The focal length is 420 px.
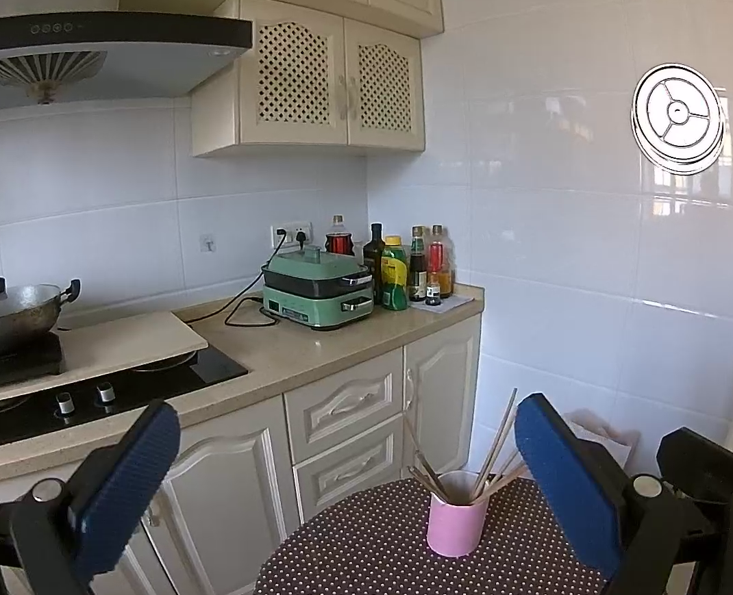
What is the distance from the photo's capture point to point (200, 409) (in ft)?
2.56

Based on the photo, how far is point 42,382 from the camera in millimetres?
659

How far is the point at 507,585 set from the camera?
448 mm

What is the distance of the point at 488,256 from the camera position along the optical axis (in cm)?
139.8

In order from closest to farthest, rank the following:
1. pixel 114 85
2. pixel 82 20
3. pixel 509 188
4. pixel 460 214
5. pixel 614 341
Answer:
pixel 82 20 → pixel 114 85 → pixel 614 341 → pixel 509 188 → pixel 460 214

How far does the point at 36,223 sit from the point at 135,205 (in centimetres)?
32.2

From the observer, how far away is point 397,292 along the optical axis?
1.36 m

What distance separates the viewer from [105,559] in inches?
2.65

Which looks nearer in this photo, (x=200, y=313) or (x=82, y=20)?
(x=82, y=20)

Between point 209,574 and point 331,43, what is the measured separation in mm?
1541

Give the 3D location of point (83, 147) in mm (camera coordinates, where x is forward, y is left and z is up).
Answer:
(975, 820, 433)

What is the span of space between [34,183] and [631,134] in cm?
168.6

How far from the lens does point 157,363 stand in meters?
0.91

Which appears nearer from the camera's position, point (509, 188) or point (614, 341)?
point (614, 341)

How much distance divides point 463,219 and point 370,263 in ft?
1.19

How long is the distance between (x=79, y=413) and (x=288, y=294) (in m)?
0.69

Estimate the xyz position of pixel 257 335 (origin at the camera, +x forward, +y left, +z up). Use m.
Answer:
(1.177, 0.310, -0.108)

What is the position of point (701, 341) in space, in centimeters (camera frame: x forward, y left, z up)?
(90.7, -94.3, -13.2)

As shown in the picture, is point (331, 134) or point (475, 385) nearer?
point (331, 134)

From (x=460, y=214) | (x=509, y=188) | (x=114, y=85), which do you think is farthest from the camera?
(x=460, y=214)

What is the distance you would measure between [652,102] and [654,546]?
1235 millimetres

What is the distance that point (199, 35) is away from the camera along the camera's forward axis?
27.31 inches

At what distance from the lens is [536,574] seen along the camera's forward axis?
457 millimetres
